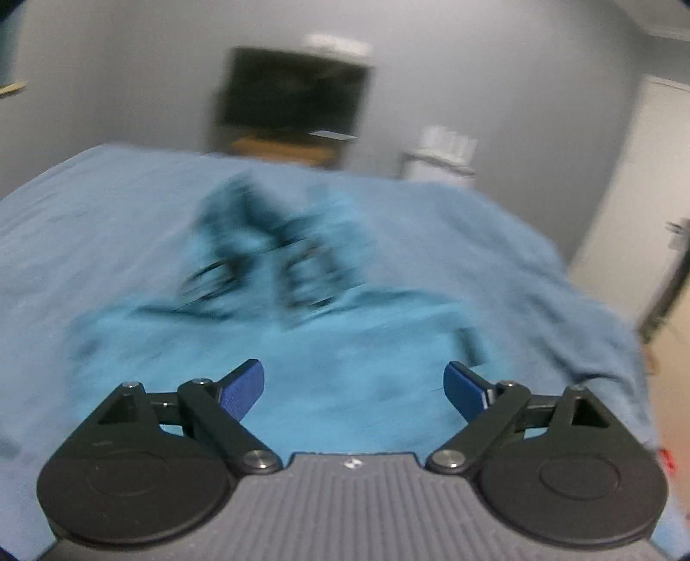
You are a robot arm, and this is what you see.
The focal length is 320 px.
additional distance the spot at pixel <230, 81> beyond the spot at pixel <275, 268> ... 94 centimeters
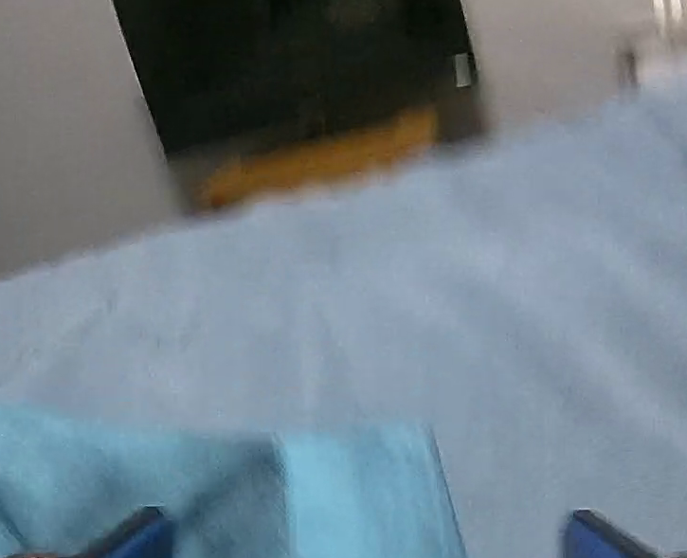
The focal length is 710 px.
additional distance the spot at pixel <121, 154> beyond the spot at pixel <539, 78> ... 26 centimeters
